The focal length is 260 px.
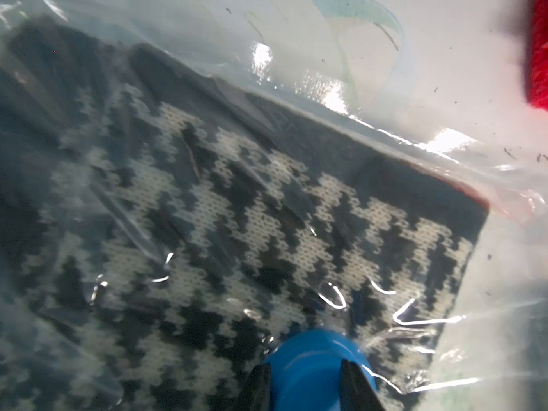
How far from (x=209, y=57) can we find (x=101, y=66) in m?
0.043

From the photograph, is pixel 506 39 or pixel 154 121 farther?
pixel 506 39

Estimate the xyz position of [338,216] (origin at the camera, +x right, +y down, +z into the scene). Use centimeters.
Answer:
(3.1, 0.5, 12.0)

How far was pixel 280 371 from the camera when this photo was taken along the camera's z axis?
88mm

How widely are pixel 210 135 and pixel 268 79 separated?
37 mm

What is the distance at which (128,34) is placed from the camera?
124 millimetres

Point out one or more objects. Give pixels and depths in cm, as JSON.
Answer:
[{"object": "round valve cap", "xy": [313, 353], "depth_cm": 8.7}, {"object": "houndstooth scarf", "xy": [222, 228], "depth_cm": 11.9}]

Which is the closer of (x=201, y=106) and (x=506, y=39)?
(x=201, y=106)

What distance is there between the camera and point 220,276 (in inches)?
4.65

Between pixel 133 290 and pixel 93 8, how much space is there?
0.366ft

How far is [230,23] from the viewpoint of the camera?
0.129 metres

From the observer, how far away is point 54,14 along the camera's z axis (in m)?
0.122

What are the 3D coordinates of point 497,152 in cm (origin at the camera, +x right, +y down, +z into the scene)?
(13.0, -2.9, 13.8)

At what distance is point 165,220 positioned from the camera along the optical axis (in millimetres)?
114

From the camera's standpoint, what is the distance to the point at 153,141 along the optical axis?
0.120 meters

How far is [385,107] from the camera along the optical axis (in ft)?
0.437

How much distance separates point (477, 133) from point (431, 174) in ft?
0.132
